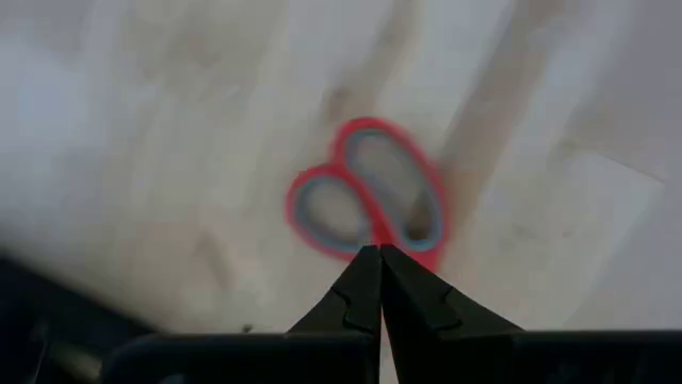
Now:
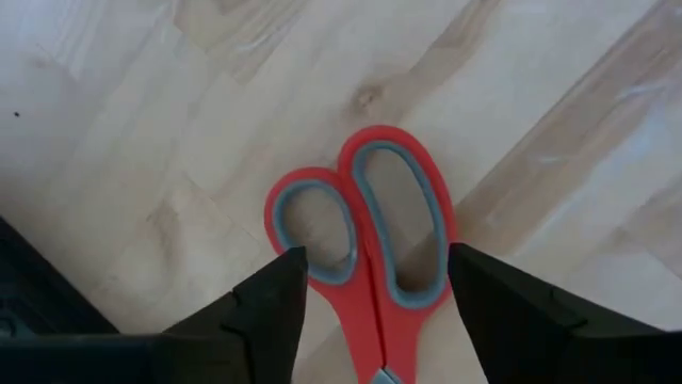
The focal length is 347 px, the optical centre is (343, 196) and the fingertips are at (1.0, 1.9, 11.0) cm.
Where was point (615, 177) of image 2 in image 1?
[542, 105]
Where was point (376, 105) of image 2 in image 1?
[349, 101]
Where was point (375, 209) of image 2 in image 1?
[372, 184]
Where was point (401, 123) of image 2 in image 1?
[372, 112]
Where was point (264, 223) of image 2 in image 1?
[289, 223]
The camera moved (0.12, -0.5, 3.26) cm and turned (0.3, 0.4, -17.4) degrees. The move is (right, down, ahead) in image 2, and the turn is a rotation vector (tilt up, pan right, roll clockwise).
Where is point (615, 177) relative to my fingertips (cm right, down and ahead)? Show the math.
Same point in image 1: (542, 105)
Lens distortion: small
Without the rotation = (542, 105) rotated by (-0.3, -0.4, 17.4) degrees = (556, 170)
Disparity in x = 556 - 615 = -59 px
Pixels from centre = 556 - 343 = 213 px
Depth = (focal length · move right - pixels from centre · move ahead) / disparity = (347 · 0.12 - 213 · 3.26) / (-59) = (41.64 - 694.38) / (-59) = -652.74 / (-59) = 11.1 cm
Right of the camera = (x - centre x) · depth / focal length = (615 - 343) · 11.1 / 347 = 8.7 cm
Down from the camera = (y - centre y) · depth / focal length = (177 - 196) · 11.1 / 347 = -0.6 cm
From the fingertips = (right, down, depth) - fingertips = (8.7, -0.6, 11.1) - (1.0, 1.9, 11.0) = (7.7, -2.5, 0.1) cm
Between the fingers? no
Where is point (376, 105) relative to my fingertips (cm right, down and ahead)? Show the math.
Same point in image 1: (349, 101)
Lens distortion: small
Without the rotation = (349, 101) rotated by (-0.3, -0.4, 17.4) degrees = (374, 109)
Disparity in y = 109 - 105 = 4 px, too small to triangulate
Depth ≈ 12.7 cm
Right of the camera = (x - centre x) · depth / focal length = (376 - 343) · 12.7 / 347 = 1.2 cm
Down from the camera = (y - centre y) · depth / focal length = (105 - 196) · 12.7 / 347 = -3.3 cm
From the fingertips = (right, down, depth) - fingertips = (1.2, -3.3, 12.7) - (1.0, 1.9, 11.0) = (0.2, -5.2, 1.7) cm
Between the fingers? no
